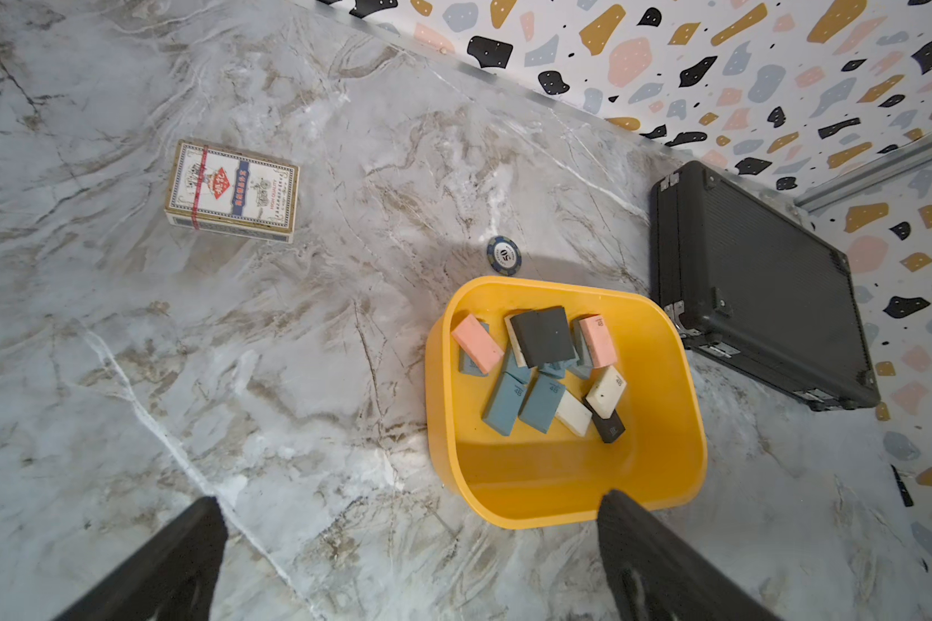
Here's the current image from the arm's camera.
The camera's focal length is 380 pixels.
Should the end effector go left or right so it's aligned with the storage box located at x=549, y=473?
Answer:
Right
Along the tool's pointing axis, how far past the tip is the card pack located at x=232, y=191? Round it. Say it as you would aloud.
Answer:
Twenty-three centimetres
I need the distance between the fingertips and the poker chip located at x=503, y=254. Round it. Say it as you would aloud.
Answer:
Thirty-two centimetres
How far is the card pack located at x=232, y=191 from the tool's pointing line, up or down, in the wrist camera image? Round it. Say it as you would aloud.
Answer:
Three centimetres up
